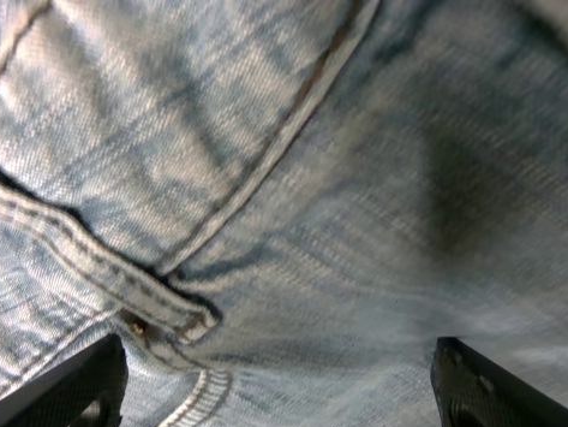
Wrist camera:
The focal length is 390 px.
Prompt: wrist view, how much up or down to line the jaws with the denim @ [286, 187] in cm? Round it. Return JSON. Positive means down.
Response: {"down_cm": -5}

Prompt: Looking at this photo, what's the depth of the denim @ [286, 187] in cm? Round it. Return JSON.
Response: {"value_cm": 7}

